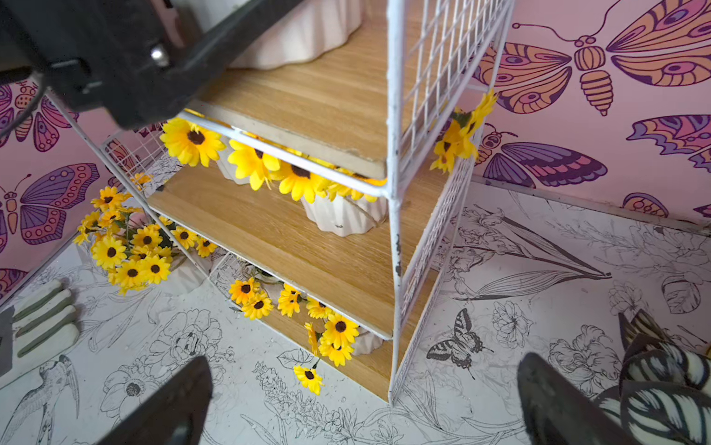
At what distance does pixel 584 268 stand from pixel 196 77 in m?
0.588

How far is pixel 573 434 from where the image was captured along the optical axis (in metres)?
0.074

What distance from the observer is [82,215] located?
28.90 inches

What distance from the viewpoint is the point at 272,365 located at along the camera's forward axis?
476 mm

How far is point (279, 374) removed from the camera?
468 millimetres

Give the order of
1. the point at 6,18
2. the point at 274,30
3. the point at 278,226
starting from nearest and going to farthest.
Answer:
the point at 6,18 → the point at 274,30 → the point at 278,226

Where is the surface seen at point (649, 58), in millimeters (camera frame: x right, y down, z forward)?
(393, -204, 389)

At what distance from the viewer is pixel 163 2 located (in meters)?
0.116

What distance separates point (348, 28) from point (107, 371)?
1.946 feet

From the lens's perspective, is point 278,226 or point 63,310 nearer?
point 278,226

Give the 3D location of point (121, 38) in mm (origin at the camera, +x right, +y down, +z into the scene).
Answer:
(-72, -53, 94)

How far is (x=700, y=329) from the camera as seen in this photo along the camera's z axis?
43.2cm

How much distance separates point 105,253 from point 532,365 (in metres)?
0.516

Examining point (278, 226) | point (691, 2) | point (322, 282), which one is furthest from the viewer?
point (691, 2)

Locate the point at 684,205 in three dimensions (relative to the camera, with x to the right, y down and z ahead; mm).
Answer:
(563, -28, 516)

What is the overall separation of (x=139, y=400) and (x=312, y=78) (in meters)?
0.533

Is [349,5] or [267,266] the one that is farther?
[267,266]

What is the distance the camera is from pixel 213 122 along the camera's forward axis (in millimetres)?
137

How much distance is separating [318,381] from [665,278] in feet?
1.764

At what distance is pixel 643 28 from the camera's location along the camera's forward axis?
14.49 inches

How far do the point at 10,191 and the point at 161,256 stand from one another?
1.361 ft

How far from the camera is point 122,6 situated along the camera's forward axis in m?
0.090

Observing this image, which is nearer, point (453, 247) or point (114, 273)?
point (114, 273)
